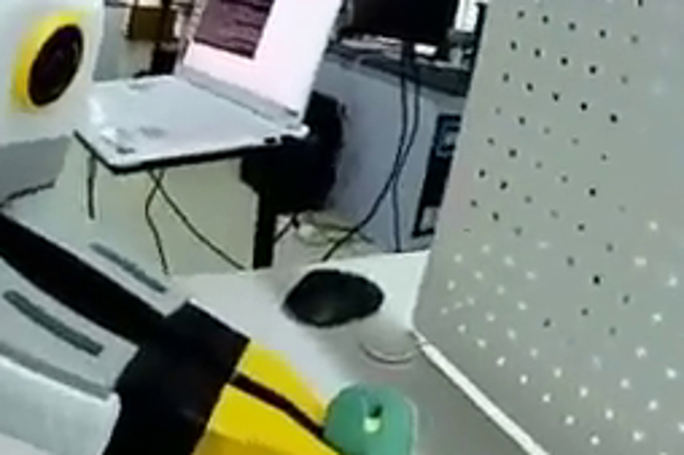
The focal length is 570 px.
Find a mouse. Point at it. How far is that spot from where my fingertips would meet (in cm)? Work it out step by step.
Where the fingertips would meet: pixel (418, 435), depth ≈ 12.8 cm
Mouse: pixel (329, 297), depth ≈ 53.8 cm
Forward = object depth - fingertip depth = 53.8 - 12.8 = 41.0 cm
Right of the fingertips ≈ -5.0 cm
Down from the fingertips ≈ 3.5 cm
Total distance = √(forward² + right² + down²) = √(41.0² + (-5.0)² + 3.5²) = 41.5 cm
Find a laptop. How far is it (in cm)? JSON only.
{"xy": [235, 95], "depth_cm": 77.4}
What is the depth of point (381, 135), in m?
2.468
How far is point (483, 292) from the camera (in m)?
0.444
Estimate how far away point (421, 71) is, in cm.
258.6
